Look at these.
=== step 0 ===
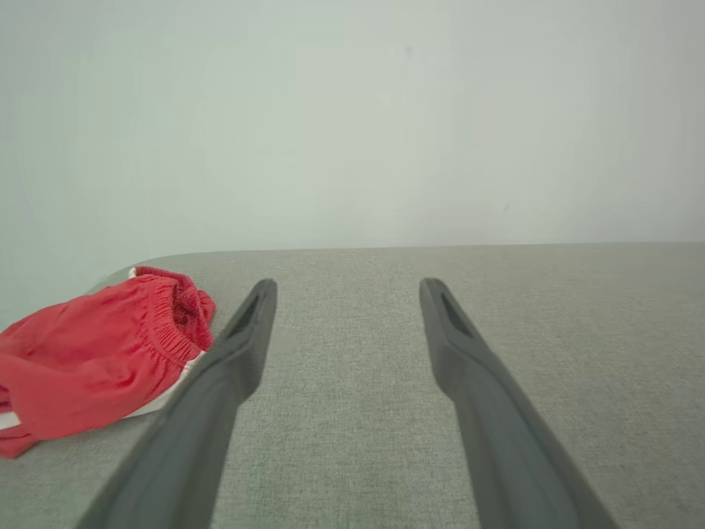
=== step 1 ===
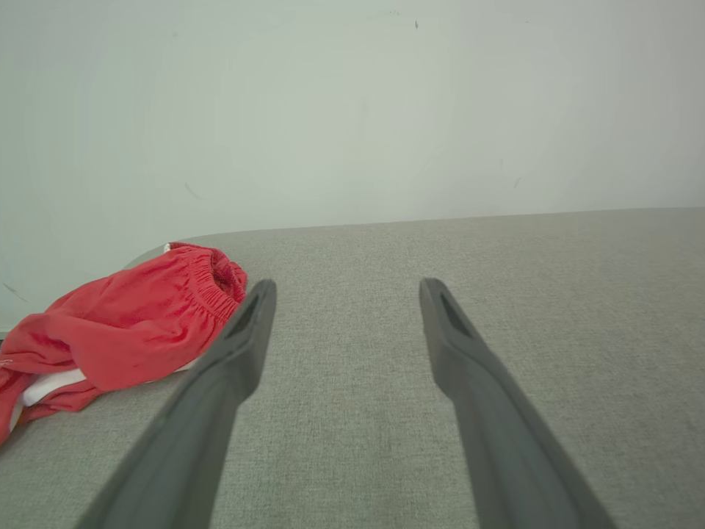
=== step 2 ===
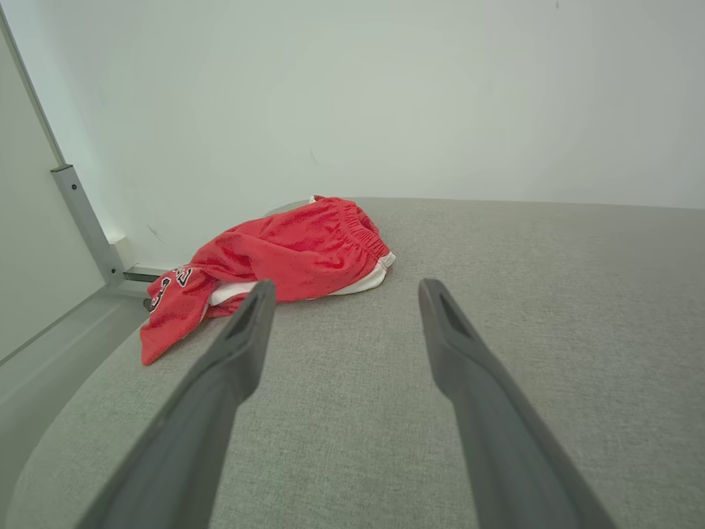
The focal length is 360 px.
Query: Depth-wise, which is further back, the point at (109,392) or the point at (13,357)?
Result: point at (13,357)
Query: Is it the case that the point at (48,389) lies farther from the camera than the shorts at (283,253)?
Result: Yes.
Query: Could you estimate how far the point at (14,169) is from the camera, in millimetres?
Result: 674
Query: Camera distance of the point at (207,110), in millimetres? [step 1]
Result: 583
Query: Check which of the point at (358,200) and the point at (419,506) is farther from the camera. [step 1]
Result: point at (358,200)
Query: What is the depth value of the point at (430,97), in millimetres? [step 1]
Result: 581
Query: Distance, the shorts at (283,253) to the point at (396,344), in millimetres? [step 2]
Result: 118
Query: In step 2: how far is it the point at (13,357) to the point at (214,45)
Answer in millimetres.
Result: 821
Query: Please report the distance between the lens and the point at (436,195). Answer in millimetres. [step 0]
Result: 617
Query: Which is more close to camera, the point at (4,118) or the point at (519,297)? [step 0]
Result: point at (519,297)
